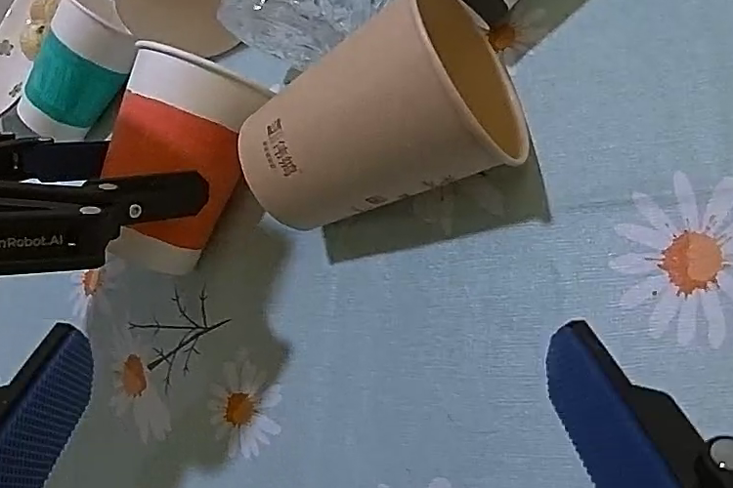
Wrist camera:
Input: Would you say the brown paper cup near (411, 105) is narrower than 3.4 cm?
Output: nope
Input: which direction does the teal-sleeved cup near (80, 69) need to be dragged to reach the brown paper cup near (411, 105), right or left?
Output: right
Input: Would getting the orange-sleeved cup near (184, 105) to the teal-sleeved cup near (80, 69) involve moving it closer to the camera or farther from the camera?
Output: farther
